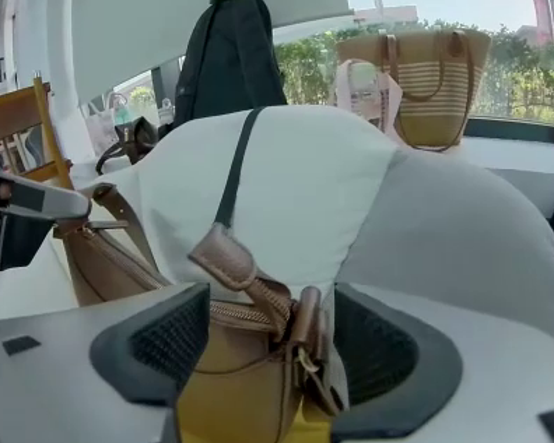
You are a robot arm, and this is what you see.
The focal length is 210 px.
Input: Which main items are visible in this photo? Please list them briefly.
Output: Several bags, a dark garment, a chair, pale cushioned surfaces, windows, greenery and gripper jaws.
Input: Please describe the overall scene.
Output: A gripper with dark, textured jaws is positioned around part of a brown bag with a zipper, in front of a pale, cushioned surface. Behind it, more bags and a dark garment are placed near windows, with greenery visible outside. Part of a chair and another gripper-like device appear at the left.
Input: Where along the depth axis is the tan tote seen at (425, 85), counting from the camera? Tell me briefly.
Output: The depth is 12.5 inches.
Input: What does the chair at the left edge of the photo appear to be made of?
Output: The chair appears to be made of wood.
